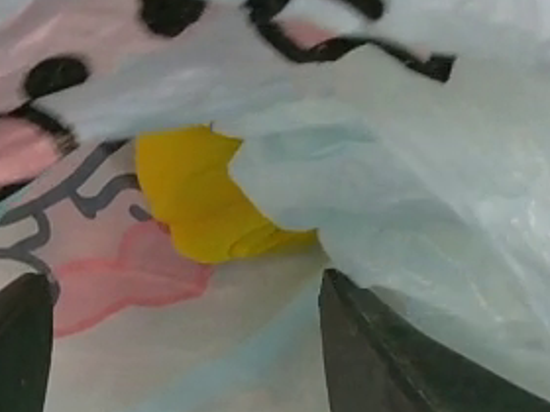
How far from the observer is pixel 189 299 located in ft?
0.74

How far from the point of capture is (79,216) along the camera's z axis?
0.788ft

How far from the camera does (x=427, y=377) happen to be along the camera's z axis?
9.4cm

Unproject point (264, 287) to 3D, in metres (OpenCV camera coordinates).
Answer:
(-0.003, 0.023, 0.219)

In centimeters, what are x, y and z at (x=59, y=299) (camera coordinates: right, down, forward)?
(-6.8, 2.9, 23.9)

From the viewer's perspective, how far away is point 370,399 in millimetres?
105

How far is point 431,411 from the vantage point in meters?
0.08

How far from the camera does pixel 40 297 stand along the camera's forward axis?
136mm

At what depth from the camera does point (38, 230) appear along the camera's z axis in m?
0.24

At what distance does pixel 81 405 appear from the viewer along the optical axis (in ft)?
0.76

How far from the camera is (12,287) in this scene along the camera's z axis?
13.3cm
